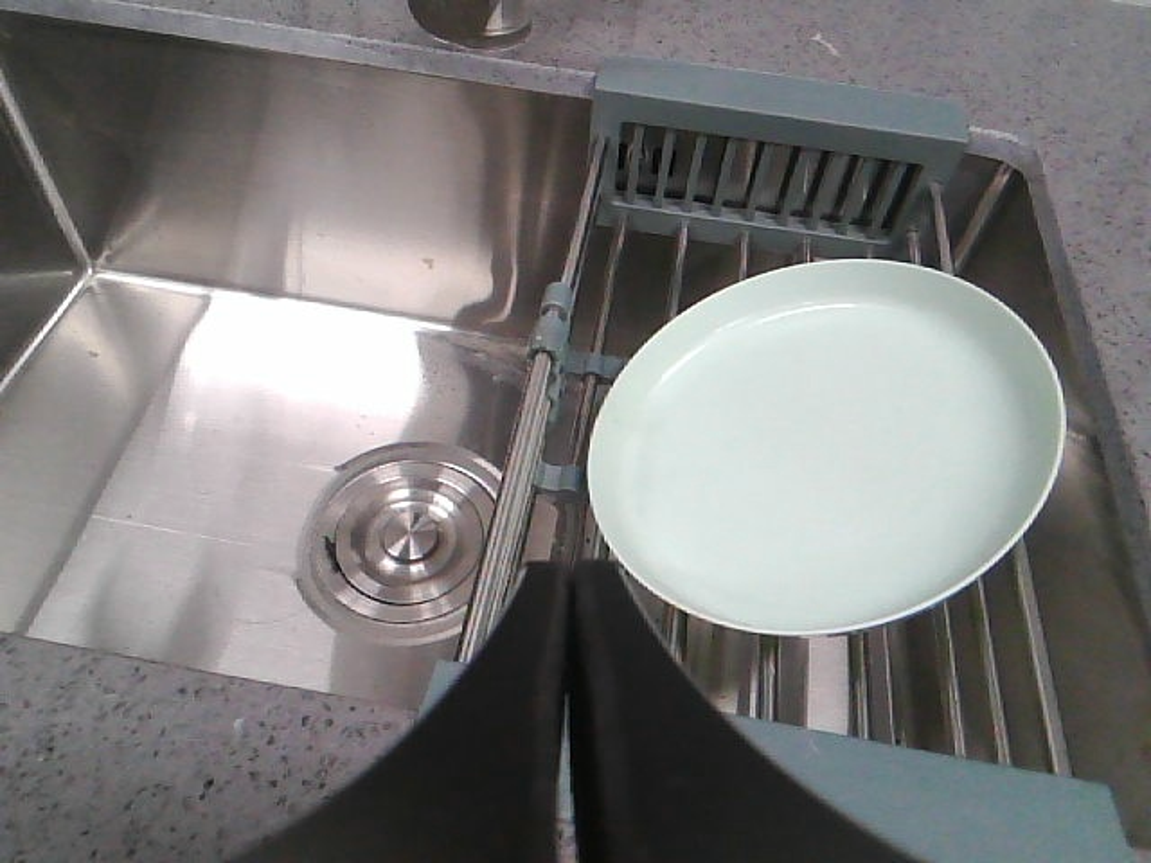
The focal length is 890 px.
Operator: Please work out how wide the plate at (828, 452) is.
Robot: In reality, the plate at (828, 452) is 181 mm wide.
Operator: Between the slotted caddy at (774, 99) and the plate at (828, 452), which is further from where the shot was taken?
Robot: Depth comparison of the plate at (828, 452) and the slotted caddy at (774, 99): the farther is the slotted caddy.
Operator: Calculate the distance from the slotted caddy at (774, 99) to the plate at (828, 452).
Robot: The direct distance between the slotted caddy at (774, 99) and the plate at (828, 452) works out to 204 mm.
